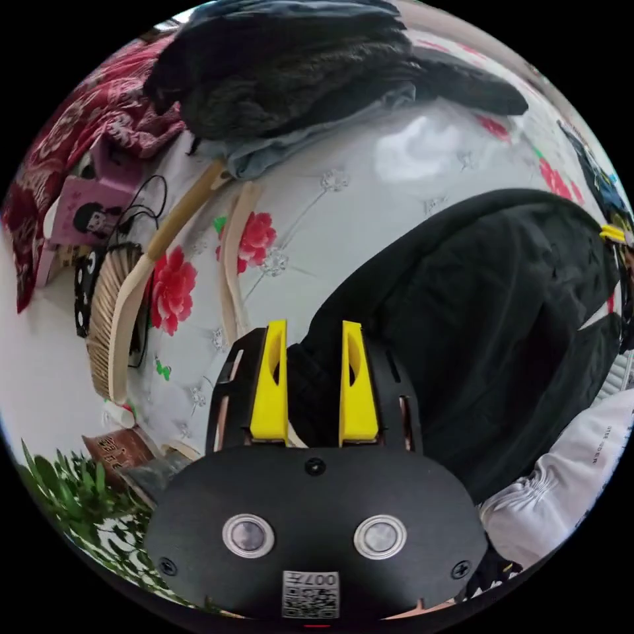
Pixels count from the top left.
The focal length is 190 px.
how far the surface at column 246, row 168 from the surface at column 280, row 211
Just about 90 millimetres.
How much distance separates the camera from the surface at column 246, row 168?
It's 209 millimetres away.
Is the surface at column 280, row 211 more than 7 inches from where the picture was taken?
yes
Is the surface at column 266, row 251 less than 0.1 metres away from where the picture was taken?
no
